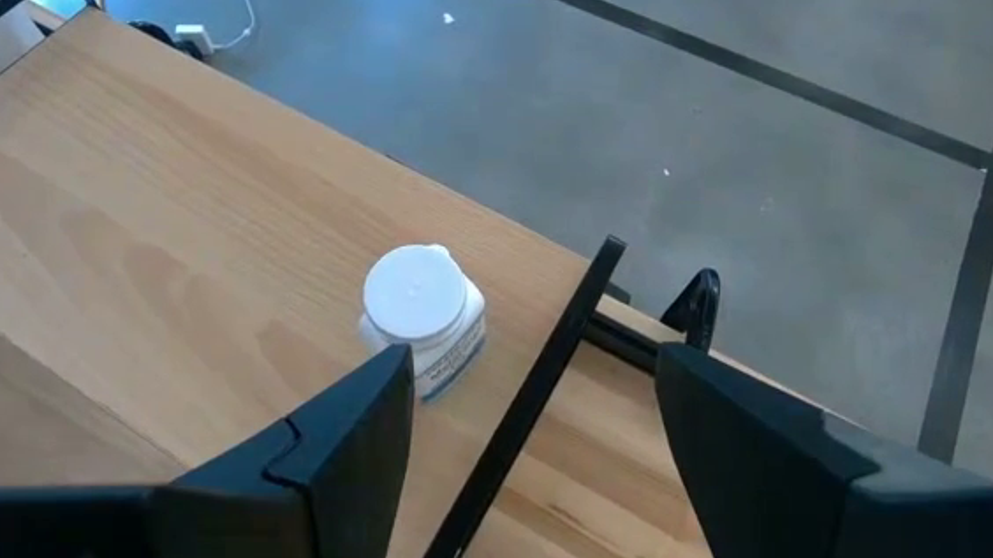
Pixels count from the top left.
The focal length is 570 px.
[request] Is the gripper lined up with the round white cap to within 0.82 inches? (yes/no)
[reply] No.
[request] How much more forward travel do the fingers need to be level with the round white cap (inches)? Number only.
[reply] 4.2
